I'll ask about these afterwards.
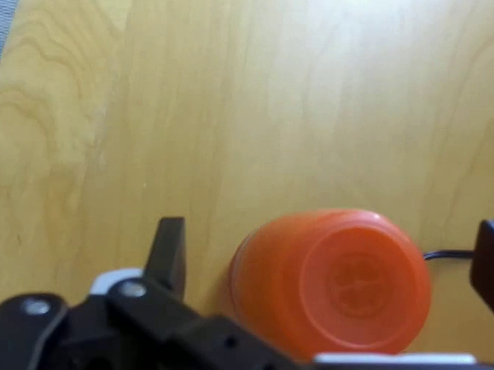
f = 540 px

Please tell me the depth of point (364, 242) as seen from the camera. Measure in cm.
19.4 cm
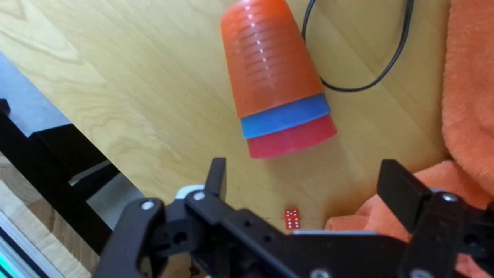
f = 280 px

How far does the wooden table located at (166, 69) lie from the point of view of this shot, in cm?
28.2 cm
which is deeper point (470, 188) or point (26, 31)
point (26, 31)
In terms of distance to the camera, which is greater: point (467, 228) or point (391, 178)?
point (391, 178)
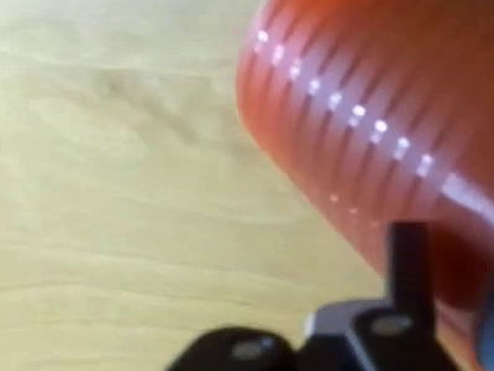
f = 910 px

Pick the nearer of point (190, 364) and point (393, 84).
point (190, 364)
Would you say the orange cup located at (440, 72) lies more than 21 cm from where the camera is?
no
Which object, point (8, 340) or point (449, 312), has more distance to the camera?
point (8, 340)
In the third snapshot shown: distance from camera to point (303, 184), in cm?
20.4 cm
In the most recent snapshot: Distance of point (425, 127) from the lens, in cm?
16.3 cm
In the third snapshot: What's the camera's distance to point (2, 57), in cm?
34.6 cm
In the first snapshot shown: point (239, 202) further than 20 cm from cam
yes
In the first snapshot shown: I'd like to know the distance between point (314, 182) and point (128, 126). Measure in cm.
11.5 cm
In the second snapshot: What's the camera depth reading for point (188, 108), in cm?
29.0 cm
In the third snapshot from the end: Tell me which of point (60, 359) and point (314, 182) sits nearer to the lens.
point (60, 359)
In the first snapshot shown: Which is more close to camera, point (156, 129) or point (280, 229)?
point (280, 229)
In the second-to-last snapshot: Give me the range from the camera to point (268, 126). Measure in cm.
20.8 cm
